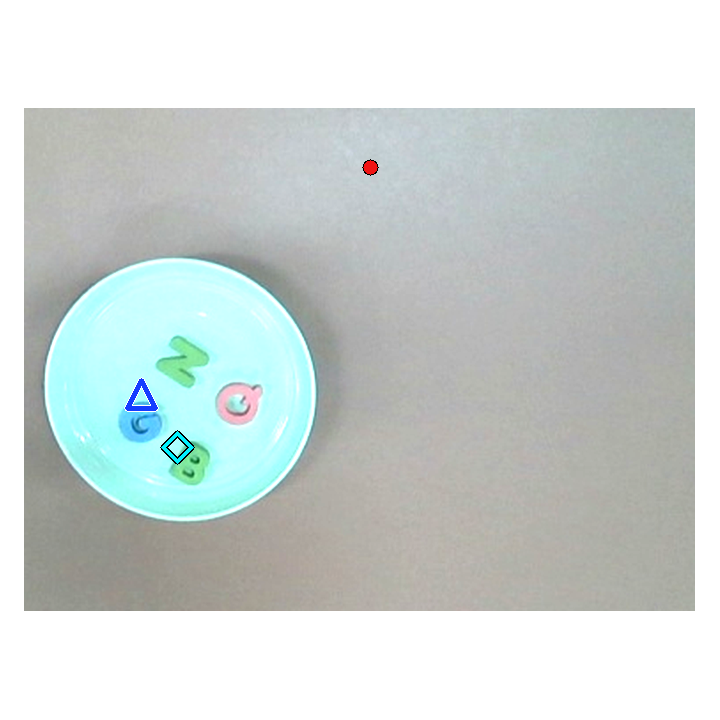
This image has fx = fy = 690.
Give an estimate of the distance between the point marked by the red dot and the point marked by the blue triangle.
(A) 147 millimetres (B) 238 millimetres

B

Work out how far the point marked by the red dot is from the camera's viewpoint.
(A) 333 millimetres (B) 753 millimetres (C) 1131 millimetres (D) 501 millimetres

D

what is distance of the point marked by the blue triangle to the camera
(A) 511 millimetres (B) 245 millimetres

A

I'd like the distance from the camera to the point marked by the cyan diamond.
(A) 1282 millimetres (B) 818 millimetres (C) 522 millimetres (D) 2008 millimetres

C

